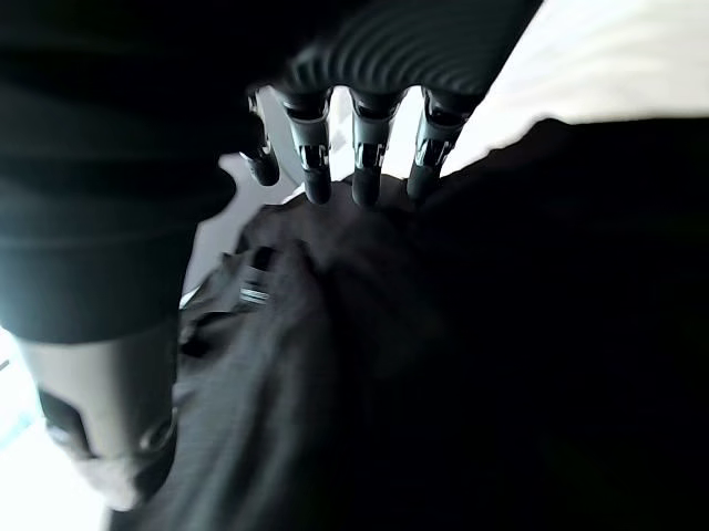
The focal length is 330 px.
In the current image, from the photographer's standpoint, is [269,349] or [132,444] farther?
[269,349]

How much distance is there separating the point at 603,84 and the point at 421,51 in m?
0.247

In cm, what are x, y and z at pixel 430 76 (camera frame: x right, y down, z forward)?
(1.7, -4.1, 6.8)

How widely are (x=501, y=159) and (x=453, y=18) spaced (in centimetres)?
12.7

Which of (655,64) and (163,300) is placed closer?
(163,300)

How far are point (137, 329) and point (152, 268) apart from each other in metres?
0.022

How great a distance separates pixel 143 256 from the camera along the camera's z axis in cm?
5.7

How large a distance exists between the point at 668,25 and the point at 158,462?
1.109ft

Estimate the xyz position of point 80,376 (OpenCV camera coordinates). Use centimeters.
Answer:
(-6.0, 2.2, 7.6)

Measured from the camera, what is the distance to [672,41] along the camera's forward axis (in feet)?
0.619

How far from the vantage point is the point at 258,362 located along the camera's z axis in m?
0.152

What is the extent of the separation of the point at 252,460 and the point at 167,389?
4.8 cm

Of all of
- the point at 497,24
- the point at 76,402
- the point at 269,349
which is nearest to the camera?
the point at 497,24

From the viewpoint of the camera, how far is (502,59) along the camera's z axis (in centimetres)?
6.7

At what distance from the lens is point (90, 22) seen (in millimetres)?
38

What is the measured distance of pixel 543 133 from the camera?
0.165 meters

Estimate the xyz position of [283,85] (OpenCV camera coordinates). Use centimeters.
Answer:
(-1.3, -3.9, 6.7)

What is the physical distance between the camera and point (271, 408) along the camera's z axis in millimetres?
132

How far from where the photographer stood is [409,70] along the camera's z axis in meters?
0.066

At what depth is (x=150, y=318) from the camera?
72 millimetres

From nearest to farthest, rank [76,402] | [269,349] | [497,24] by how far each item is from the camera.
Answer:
[497,24]
[76,402]
[269,349]

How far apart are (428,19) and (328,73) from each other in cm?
2.0

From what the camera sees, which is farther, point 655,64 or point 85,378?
point 655,64
